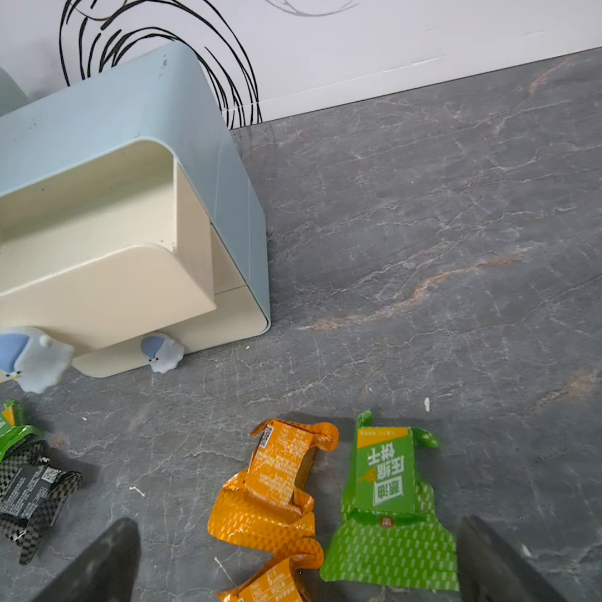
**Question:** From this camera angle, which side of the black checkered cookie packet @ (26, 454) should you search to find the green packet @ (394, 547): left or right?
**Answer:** right

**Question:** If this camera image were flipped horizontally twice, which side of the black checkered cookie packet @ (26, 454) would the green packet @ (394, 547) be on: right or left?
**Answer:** right

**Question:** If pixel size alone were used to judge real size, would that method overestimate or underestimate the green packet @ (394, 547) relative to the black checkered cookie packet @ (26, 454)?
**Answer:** overestimate

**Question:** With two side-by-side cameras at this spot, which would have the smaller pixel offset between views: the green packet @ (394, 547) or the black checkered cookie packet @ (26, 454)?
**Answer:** the black checkered cookie packet

